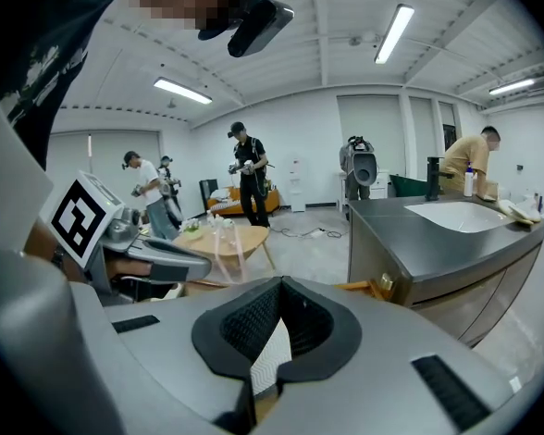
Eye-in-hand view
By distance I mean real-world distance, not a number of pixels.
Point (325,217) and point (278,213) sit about 1.1 meters from each other.
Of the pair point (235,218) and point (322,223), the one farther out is point (235,218).
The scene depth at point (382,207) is 0.4 meters.
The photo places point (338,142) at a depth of 2.5 meters.
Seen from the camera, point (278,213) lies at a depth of 3.1 meters.
